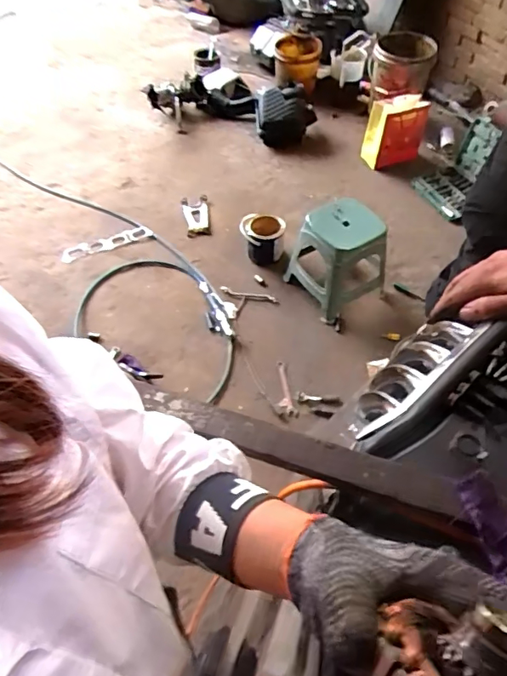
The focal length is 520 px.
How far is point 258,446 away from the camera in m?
0.470

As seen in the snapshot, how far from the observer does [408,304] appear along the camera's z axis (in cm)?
199.3

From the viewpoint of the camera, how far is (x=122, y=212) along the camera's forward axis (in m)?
2.305

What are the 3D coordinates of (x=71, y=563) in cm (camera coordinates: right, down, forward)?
(-9.7, 12.1, 27.7)

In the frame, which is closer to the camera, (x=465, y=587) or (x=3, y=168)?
(x=465, y=587)

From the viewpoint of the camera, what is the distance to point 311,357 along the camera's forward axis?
1.840 m

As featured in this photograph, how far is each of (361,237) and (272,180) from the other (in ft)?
2.867

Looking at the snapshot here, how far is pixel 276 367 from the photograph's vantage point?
1803 mm

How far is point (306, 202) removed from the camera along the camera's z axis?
2.342 meters

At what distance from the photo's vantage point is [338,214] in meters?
1.846

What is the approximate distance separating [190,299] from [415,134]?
1.376 m

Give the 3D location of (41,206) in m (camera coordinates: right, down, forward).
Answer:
(-0.953, -0.590, 2.315)

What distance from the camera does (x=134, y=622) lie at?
30.9 centimetres

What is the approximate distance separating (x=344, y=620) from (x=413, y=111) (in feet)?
8.362

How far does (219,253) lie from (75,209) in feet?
2.231

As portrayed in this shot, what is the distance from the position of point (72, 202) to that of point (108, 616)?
2232 mm

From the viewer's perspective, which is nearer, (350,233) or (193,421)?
(193,421)

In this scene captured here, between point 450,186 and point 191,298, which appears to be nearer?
point 191,298

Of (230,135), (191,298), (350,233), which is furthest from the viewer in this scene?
(230,135)

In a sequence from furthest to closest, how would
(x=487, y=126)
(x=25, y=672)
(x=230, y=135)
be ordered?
(x=230, y=135)
(x=487, y=126)
(x=25, y=672)

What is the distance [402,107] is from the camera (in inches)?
94.24

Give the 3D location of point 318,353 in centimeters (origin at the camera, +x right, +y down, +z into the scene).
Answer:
(23.6, 5.7, 186.7)

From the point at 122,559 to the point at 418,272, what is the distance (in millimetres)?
1944
